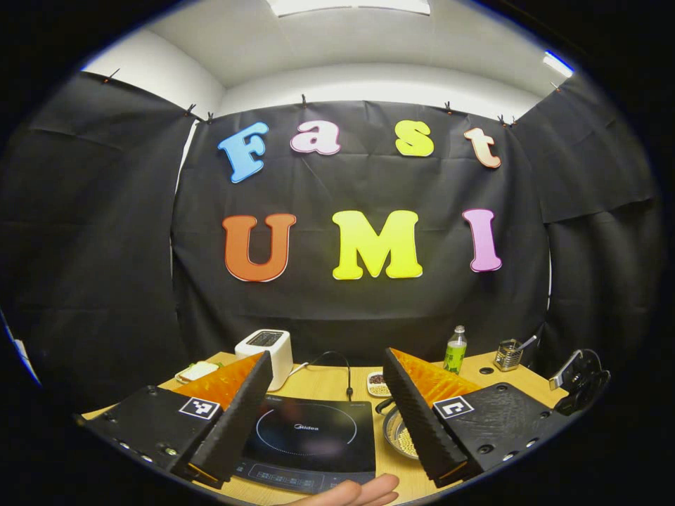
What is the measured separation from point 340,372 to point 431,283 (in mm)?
495

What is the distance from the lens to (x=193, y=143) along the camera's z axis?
2.833ft

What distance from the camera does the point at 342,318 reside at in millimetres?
807

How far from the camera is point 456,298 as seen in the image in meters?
0.777

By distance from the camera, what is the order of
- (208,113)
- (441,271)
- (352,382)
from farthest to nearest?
(208,113) > (441,271) > (352,382)

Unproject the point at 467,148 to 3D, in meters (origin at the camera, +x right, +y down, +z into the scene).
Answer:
(0.631, -0.576, 0.848)

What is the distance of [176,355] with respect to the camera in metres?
0.688

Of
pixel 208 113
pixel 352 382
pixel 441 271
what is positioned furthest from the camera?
pixel 208 113

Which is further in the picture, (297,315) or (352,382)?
(297,315)

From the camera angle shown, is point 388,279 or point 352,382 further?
point 388,279

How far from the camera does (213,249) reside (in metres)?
0.817

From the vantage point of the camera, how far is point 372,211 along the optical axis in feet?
2.746

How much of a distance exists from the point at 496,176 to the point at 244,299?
127.4 cm

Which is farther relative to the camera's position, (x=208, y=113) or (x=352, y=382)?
(x=208, y=113)

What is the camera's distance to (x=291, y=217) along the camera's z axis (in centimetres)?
83.2

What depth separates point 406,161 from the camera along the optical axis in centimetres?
85.0

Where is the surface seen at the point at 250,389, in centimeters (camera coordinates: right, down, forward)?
(-4.6, 8.3, 9.3)

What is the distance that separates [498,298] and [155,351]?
142.7 centimetres

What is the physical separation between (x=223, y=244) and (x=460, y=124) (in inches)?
52.29

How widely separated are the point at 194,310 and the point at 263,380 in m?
0.905

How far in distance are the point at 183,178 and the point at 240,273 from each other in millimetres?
612

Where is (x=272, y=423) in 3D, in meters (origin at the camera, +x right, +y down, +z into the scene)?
(-0.131, 0.396, 0.318)

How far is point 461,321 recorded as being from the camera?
0.760m
